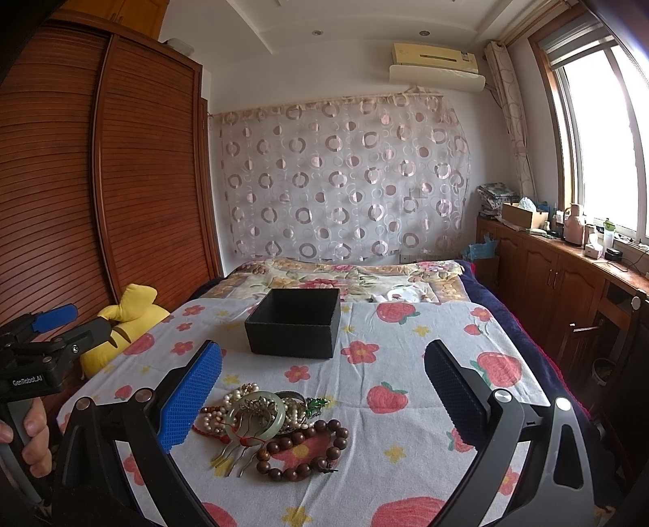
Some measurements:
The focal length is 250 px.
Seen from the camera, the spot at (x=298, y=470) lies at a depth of 17cm.
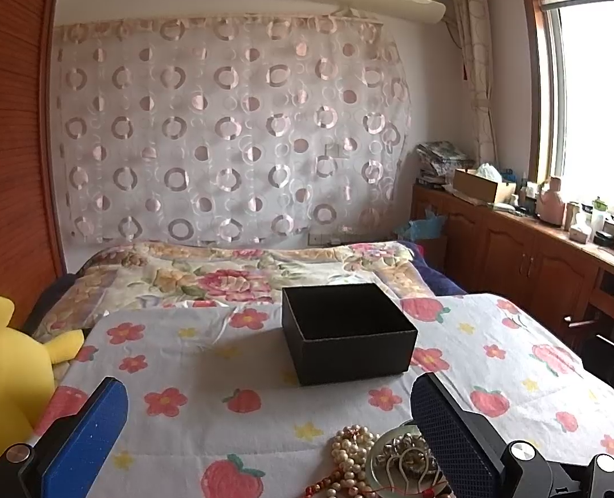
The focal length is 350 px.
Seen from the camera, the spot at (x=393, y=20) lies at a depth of 202cm.
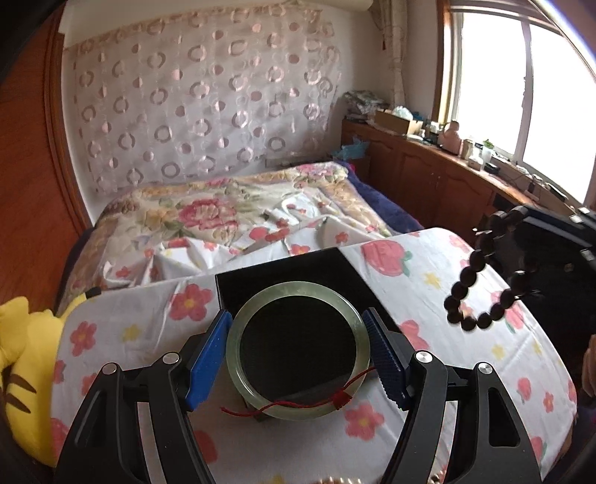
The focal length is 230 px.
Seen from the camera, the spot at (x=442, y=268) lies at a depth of 30cm.
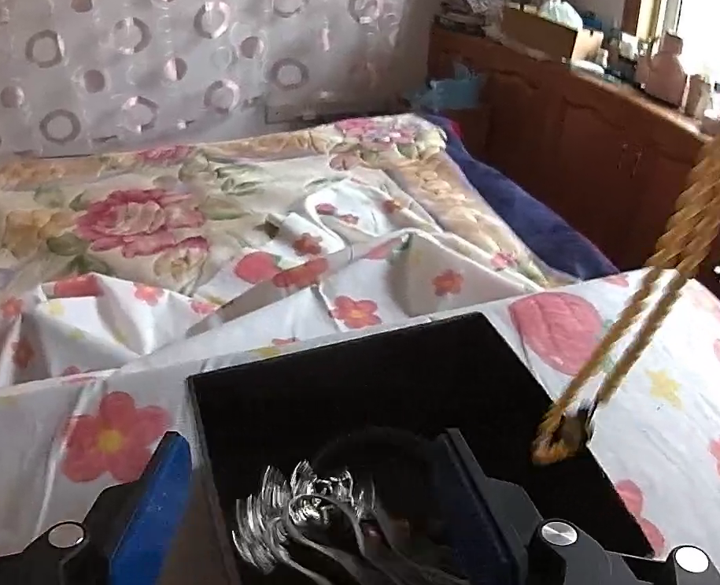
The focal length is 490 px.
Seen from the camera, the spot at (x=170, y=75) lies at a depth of 162cm.
